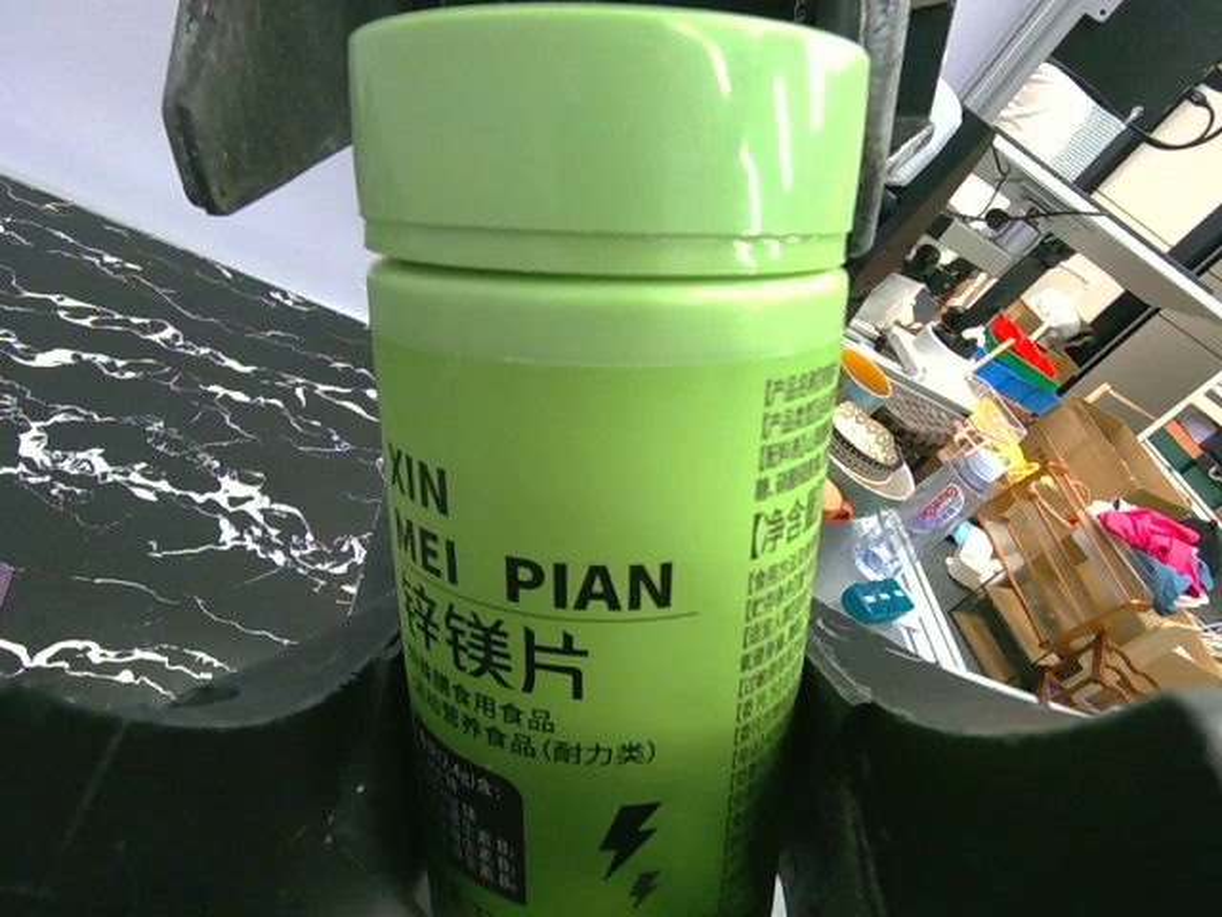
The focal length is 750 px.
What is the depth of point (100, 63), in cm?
60.0
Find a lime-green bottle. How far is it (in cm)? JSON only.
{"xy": [608, 191], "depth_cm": 6.2}
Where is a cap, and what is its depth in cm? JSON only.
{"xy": [554, 138], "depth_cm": 6.1}
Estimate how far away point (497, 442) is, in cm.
7.0
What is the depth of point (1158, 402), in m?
4.31
